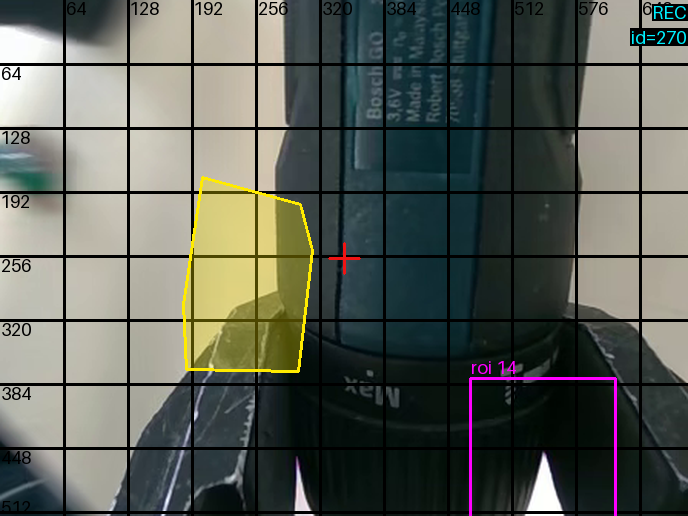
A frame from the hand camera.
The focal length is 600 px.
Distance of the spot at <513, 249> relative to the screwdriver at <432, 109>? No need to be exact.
Approximately 0.02 m
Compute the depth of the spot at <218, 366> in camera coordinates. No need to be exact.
Approximately 0.07 m
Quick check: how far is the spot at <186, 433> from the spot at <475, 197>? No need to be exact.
Approximately 0.04 m
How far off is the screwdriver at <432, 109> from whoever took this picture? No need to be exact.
Approximately 0.06 m
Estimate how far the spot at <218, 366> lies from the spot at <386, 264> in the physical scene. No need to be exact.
Approximately 0.02 m
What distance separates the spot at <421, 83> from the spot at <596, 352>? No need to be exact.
Approximately 0.04 m
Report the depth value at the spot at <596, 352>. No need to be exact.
Approximately 0.07 m
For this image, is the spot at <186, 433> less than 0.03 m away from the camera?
No
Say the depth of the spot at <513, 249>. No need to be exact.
Approximately 0.06 m
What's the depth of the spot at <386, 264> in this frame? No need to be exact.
Approximately 0.07 m
